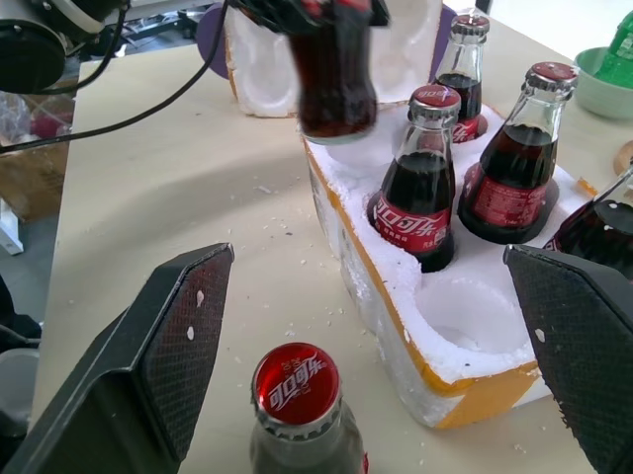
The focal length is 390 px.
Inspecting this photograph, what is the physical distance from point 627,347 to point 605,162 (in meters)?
0.534

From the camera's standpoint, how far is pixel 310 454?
0.428 feet

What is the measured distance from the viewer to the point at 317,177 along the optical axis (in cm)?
32.4

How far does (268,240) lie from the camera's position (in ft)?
1.295

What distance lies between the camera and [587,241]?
0.209 m

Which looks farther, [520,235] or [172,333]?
[520,235]

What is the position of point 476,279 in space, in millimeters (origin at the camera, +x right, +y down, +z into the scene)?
(117, 30, 275)

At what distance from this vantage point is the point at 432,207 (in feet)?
0.815

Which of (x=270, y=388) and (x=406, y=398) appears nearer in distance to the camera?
(x=270, y=388)

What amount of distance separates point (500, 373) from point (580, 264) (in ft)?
0.474

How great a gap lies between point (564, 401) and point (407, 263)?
173 mm

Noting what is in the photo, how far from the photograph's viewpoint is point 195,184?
466 mm

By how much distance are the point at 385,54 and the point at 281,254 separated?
0.950 ft

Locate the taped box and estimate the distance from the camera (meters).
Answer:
[457, 397], 0.207 meters

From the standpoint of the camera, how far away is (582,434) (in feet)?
0.237

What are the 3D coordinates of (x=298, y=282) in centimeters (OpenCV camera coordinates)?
(-1.2, 4.2, 35.6)

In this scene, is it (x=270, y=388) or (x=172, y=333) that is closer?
(x=172, y=333)

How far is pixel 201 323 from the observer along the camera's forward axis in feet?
0.257
